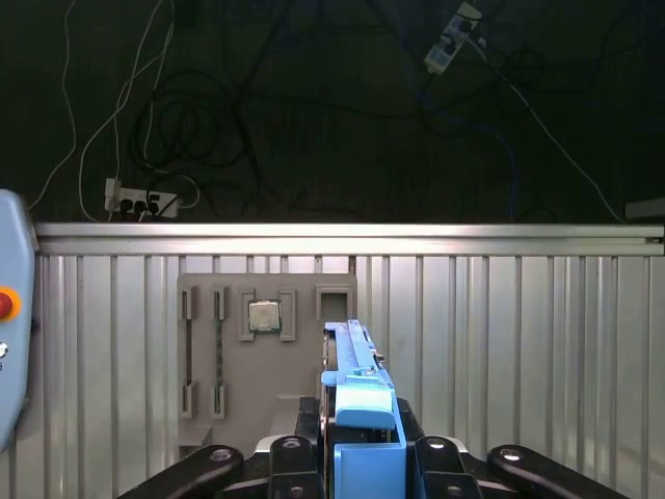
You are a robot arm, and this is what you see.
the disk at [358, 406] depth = 4.9 in
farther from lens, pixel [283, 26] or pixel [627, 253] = Pixel [283, 26]
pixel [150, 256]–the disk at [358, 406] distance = 16.6 in
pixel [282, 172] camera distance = 51.4 in
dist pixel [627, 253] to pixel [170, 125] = 49.6 in
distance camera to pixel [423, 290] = 19.2 in
